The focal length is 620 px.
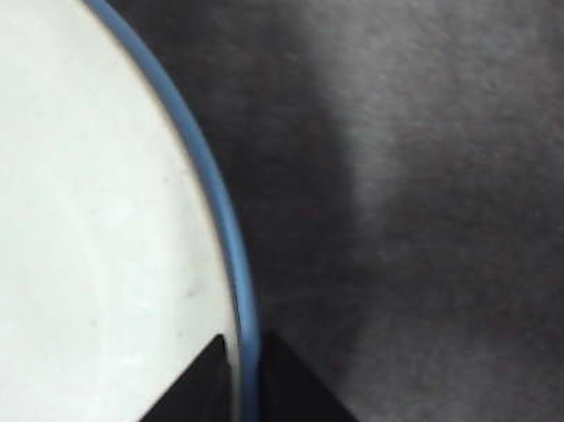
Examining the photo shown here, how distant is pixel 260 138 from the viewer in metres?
0.150

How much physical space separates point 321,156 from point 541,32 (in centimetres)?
5.3

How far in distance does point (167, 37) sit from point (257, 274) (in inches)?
2.63

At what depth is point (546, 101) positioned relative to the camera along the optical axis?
13.2 centimetres

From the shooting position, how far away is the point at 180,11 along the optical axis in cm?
16.0

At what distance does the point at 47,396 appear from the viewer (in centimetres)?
15.3

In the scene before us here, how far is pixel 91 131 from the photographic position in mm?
141

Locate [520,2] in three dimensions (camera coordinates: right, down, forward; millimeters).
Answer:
(51, -45, 136)

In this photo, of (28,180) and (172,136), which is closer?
(172,136)

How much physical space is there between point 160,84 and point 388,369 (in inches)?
3.06

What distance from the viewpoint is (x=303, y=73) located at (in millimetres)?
148

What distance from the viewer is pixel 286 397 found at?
0.312 feet

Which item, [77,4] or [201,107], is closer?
[77,4]

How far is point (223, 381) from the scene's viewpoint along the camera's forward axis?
101 mm

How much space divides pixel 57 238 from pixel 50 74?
0.040 metres

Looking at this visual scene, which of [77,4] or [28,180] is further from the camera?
[28,180]

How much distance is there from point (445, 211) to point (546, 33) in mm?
42

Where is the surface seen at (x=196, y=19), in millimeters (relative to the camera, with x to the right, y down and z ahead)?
(-22, -49, 159)

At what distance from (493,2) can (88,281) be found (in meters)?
0.112

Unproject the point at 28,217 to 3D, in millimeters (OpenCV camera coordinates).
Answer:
(-64, 2, 152)

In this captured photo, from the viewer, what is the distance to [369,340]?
13.9cm
